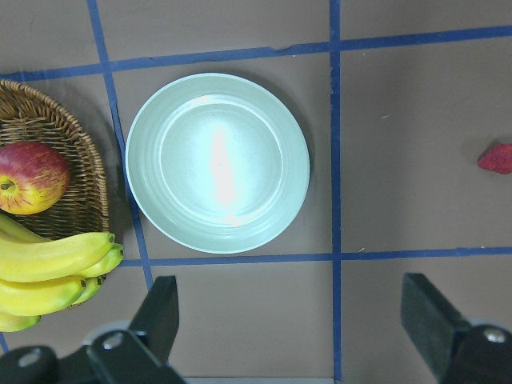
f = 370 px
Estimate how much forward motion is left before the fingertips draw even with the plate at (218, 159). 257 mm.
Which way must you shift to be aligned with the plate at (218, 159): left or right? Left.
